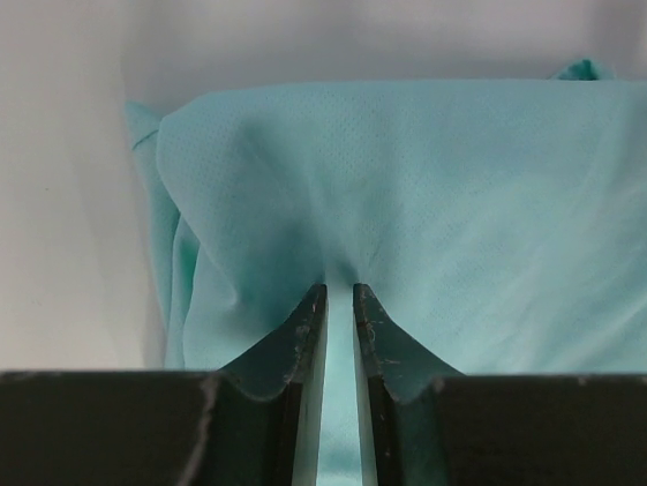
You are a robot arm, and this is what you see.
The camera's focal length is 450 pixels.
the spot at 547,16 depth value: 155 millimeters
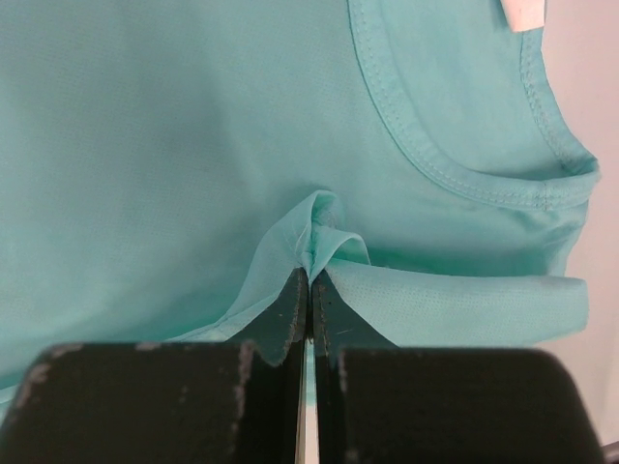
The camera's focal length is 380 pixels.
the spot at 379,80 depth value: 161 millimeters
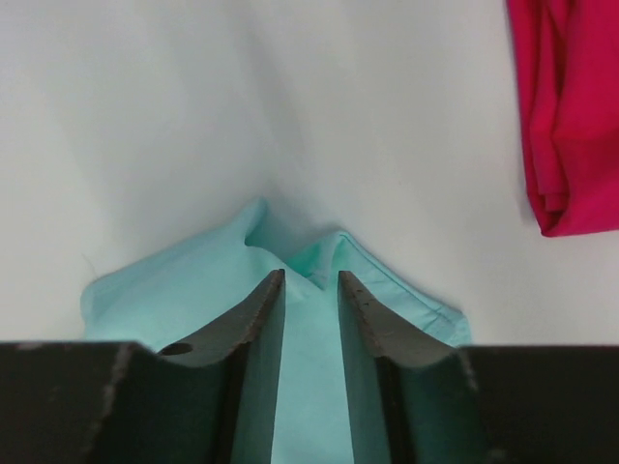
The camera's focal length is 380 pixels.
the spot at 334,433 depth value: 271 millimeters
